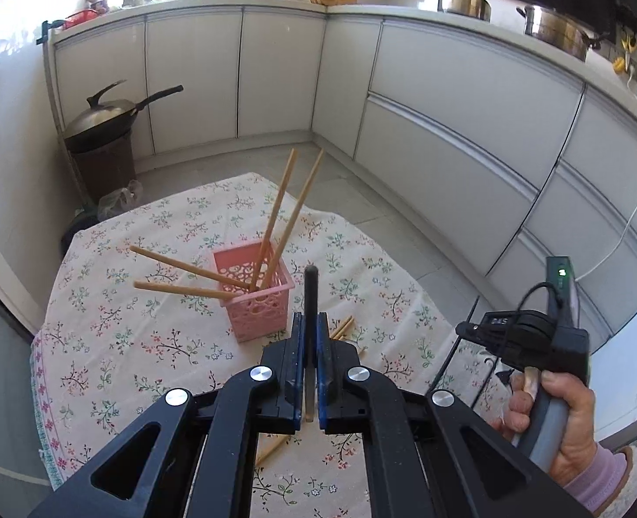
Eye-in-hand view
- quick q: the floral tablecloth at <137, 345> farther from cam than the stand at <104, 167>?
[A] Yes
[B] No
- B
- Estimate the true distance between the floral tablecloth at <137, 345> and pixel <216, 177>.
[A] 24.6 cm
[B] 92.6 cm
[C] 38.3 cm
[D] 59.5 cm
- B
- How much farther off is the pink basket at <256, 297> than pixel <530, 311>?
[A] 4.6 cm
[B] 8.0 cm
- B
- From this vantage point, how far off is pixel <216, 177>?
[A] 56.6 cm
[B] 105.9 cm
- B
- Checking: how far is pixel <392, 333> from my camera right now?
[A] 17.2 cm
[B] 75.2 cm
[C] 157.2 cm
[D] 36.0 cm
- D
- please estimate depth for pixel <434, 356>
[A] 34.0 cm
[B] 58.9 cm
- A
- So how far away from us is pixel <348, 298> in this picture?
[A] 20.8 cm
[B] 39.3 cm
- B
- Please tell me the depth of pixel <512, 300> as seen from the camera.
[A] 30.1 cm
[B] 13.9 cm
[C] 65.1 cm
- C
